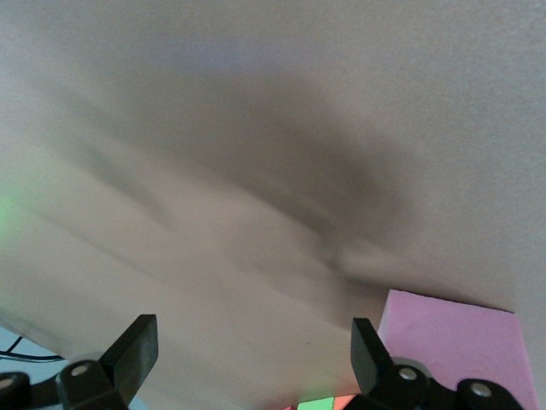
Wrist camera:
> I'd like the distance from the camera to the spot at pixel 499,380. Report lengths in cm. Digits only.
13.1
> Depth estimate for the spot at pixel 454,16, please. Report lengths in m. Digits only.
0.087
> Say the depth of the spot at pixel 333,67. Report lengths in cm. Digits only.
10.5
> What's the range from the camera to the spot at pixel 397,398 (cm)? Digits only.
9.2
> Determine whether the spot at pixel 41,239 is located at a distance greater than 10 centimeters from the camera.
yes
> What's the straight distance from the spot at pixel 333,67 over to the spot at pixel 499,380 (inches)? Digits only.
5.4
